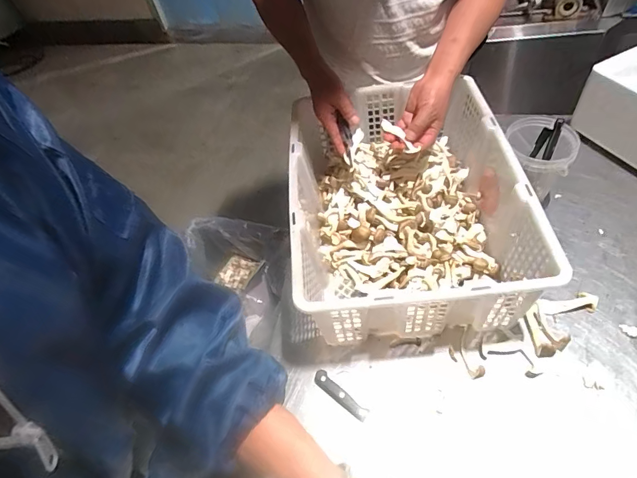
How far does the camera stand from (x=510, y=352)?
593 mm

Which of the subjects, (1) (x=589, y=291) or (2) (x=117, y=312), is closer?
(2) (x=117, y=312)

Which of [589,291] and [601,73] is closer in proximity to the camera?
[589,291]

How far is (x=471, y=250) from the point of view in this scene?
2.244 ft

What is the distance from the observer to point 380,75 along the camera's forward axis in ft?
2.738

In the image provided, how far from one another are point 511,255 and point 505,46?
3.225 feet

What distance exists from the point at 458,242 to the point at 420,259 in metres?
0.092

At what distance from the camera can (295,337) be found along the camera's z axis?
2.174 feet

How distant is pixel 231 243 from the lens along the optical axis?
1.173 metres

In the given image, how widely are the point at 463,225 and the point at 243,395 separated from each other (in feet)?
1.785

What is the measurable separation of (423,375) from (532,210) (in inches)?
11.37

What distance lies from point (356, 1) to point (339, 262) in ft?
1.669

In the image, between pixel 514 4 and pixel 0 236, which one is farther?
pixel 514 4

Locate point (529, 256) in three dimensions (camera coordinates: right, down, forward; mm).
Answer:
(313, 26, 581)

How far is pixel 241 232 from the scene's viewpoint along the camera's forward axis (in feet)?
3.768

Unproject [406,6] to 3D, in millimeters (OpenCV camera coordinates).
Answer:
(165, -437, 744)

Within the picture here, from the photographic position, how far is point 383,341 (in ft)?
2.087

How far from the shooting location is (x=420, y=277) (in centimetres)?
63.7

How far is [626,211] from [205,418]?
82.8 centimetres

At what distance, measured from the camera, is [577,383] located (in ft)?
1.843

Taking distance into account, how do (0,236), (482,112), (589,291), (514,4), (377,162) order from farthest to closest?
(514,4) > (377,162) > (482,112) > (589,291) > (0,236)

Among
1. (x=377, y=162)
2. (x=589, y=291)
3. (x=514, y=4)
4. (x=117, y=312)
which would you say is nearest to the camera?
(x=117, y=312)

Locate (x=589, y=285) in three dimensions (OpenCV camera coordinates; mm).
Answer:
(452, 77, 650)
